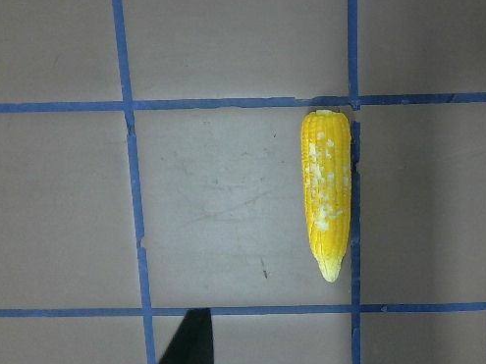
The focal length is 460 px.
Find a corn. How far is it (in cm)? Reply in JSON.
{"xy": [325, 132], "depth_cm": 43.2}
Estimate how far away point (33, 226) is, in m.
0.502
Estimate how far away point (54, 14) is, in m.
0.460
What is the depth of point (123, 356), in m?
0.532
